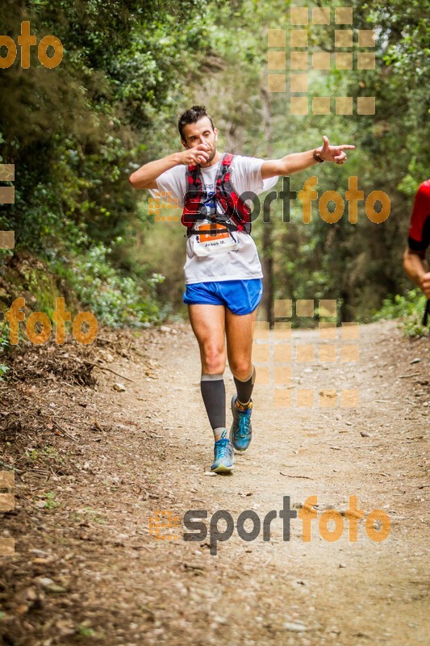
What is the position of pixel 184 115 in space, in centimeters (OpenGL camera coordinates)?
(-22, 147, -473)

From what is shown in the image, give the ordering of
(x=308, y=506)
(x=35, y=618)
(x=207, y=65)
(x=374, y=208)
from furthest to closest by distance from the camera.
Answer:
(x=374, y=208)
(x=207, y=65)
(x=308, y=506)
(x=35, y=618)

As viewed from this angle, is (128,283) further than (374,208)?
No

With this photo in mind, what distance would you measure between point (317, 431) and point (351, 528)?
2.58m

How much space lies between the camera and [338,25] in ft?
55.1

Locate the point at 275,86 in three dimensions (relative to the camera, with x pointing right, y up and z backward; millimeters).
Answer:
(2417, 9425, -26516)

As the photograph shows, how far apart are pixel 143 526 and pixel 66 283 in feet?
22.0

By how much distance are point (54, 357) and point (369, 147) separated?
1528 cm

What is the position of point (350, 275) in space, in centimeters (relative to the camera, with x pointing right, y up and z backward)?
(472, 164, -2312)

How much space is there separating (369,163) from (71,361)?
16924 mm

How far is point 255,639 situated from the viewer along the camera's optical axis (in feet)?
8.23

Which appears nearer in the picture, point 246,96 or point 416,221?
point 416,221

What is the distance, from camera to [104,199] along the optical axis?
13.0 meters

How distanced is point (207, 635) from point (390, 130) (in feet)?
58.3

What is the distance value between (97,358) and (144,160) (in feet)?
22.1

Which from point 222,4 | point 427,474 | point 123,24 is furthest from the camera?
point 222,4

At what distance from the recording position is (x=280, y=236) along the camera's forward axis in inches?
1128

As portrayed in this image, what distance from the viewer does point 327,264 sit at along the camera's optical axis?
82.8 feet

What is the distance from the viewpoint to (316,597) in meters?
2.93

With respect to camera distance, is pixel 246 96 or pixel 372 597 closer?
pixel 372 597

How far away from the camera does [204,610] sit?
2643 mm

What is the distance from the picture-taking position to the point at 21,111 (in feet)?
24.1

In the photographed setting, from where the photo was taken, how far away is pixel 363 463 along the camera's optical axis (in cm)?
534
